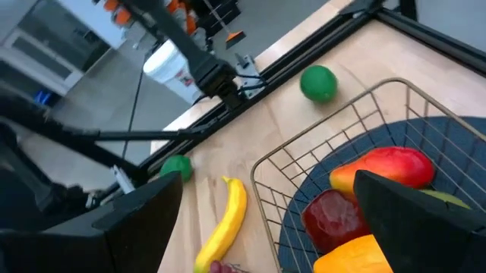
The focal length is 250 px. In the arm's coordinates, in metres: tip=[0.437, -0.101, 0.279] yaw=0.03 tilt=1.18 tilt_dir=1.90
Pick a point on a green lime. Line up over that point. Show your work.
Green lime: pixel (317, 78)
Going straight down, the gripper lands: below the picture
Gap right in the picture: about 0.000 m
Gap up in the picture: about 0.326 m
Picture right, in the arm's axes = (cos(yaw), sin(yaw)) = (cos(0.03), sin(0.03)) = (1.000, 0.030)
Picture up, in the arm's axes = (-sin(yaw), cos(yaw)) = (-0.030, 1.000)
Move = gap right * picture right + gap up * picture up = 0.000 * (1.000, 0.030) + 0.326 * (-0.030, 1.000) = (-0.010, 0.326) m
Target = tip + move = (0.437, -0.101) + (-0.010, 0.326) = (0.427, 0.225) m
Distance to move = sqrt((-0.010)^2 + 0.326^2) = 0.326 m
Lined up before the move (within 0.02 m)? 0.326 >= 0.02, so no
